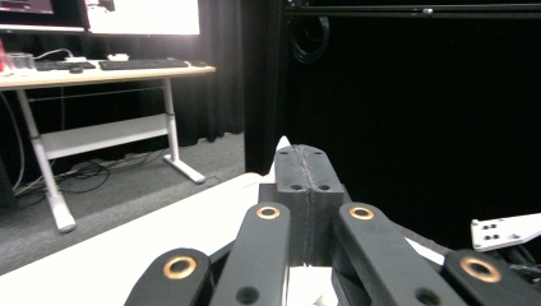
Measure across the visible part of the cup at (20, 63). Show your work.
Real size: about 8.2 cm
Edges: (20, 52), (20, 74)
Size in pixels = 74 - 52 = 22 px
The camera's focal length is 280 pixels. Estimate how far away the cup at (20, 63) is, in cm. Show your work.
Depth = focal length * real size / size in pixels = 280 * 8.2 / 22 = 104.4 cm
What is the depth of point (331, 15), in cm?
125.1
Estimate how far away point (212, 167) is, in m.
2.03
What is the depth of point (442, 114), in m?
1.06
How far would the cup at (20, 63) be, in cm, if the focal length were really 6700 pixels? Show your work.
Depth = focal length * real size / size in pixels = 6700 * 8.2 / 22 = 2497.3 cm
